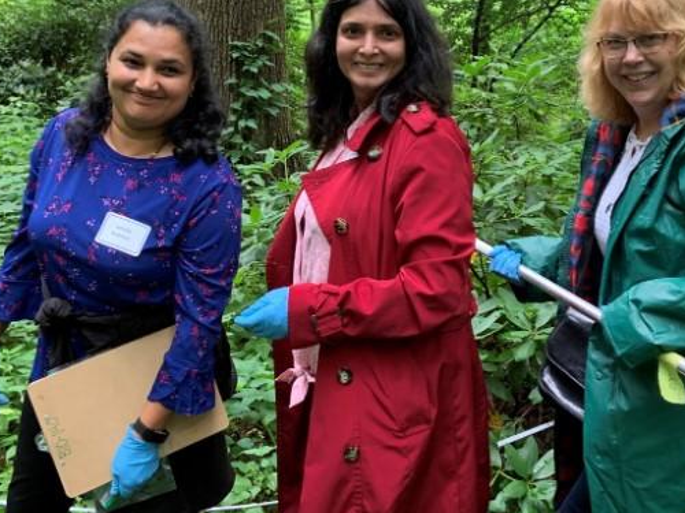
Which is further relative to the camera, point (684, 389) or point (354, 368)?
point (354, 368)

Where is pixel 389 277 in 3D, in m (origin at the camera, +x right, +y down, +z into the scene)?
(0.11, 0.05, 1.96)

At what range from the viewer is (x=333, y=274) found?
202 centimetres

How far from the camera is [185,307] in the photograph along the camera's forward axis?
2123mm

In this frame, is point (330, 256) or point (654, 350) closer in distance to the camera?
point (654, 350)

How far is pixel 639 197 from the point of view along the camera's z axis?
178 cm

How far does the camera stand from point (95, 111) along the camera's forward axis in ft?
7.53

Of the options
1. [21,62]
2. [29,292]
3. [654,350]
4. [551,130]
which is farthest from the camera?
[21,62]

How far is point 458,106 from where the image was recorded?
4.92m

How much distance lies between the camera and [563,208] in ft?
13.1

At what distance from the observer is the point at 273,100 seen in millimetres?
5735

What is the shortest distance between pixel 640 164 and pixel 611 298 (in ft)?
1.02

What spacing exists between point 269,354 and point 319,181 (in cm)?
194

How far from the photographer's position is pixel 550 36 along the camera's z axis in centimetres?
1068

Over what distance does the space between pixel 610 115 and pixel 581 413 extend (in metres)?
0.76

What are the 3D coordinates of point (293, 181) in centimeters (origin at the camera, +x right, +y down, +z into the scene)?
(-25, -39, 440)

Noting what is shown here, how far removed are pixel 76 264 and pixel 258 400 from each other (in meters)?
1.42

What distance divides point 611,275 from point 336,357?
0.67 m

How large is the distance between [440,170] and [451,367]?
49cm

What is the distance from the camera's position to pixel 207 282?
6.92 ft

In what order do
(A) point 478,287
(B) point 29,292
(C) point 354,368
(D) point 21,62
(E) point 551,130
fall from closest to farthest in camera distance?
(C) point 354,368
(B) point 29,292
(A) point 478,287
(E) point 551,130
(D) point 21,62

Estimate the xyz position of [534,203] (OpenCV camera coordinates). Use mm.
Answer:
(890, -245, 3777)

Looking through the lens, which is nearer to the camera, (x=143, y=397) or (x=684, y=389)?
(x=684, y=389)
